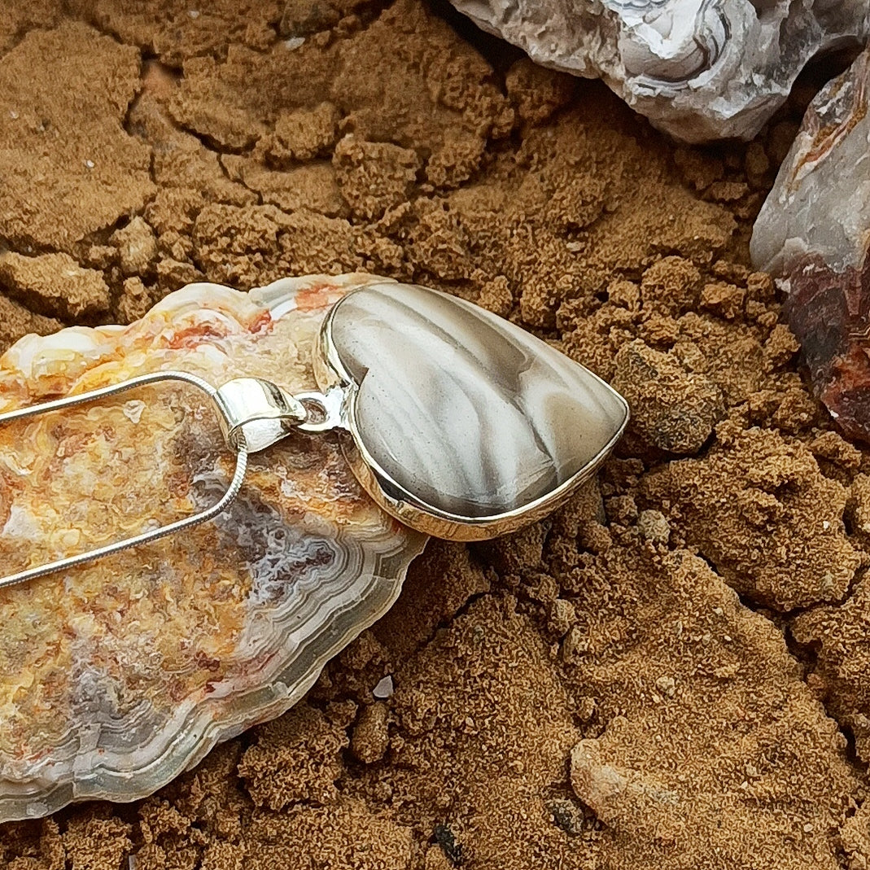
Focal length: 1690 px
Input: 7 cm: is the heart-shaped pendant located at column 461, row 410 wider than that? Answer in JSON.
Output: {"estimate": false}
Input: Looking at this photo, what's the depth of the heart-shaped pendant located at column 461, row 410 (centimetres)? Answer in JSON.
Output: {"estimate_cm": 16.9}
